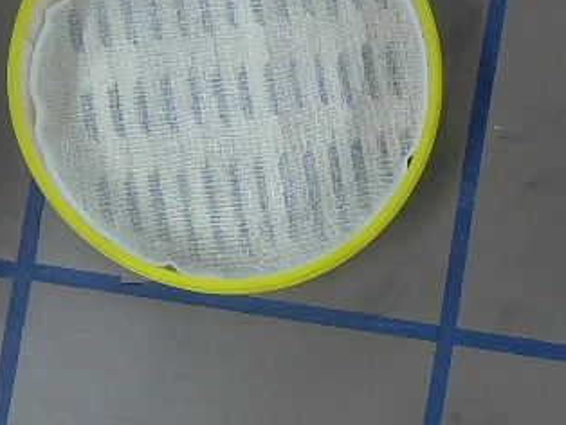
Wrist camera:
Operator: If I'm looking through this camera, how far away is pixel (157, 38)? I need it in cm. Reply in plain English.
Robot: Looking through the camera, pixel (157, 38) is about 46.9cm away.
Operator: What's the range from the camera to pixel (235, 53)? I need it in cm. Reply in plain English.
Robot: Relative to the camera, pixel (235, 53) sits at a depth of 46.6cm.
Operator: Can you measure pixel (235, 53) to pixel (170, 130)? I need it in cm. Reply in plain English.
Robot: A string stretched from pixel (235, 53) to pixel (170, 130) would measure 5.5cm.
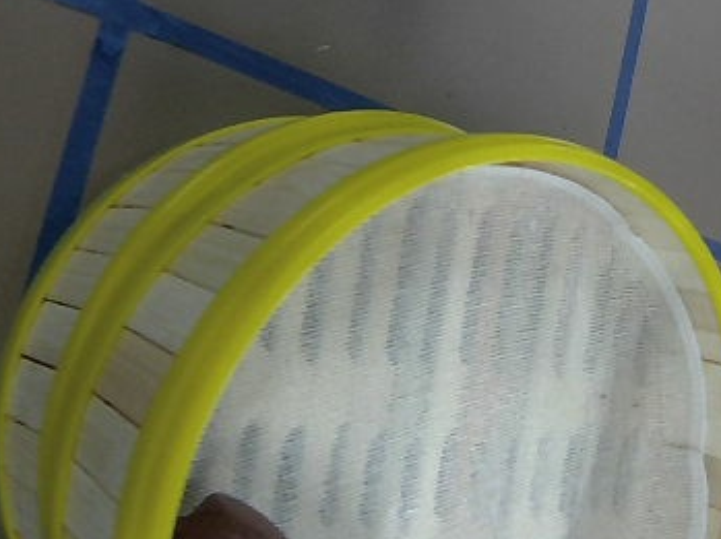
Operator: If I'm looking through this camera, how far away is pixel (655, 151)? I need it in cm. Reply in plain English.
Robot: Looking through the camera, pixel (655, 151) is about 47.7cm away.
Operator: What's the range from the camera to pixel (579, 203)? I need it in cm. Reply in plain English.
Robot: Relative to the camera, pixel (579, 203) sits at a depth of 30.6cm.
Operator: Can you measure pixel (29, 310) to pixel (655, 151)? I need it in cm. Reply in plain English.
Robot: A string stretched from pixel (29, 310) to pixel (655, 151) would measure 31.2cm.
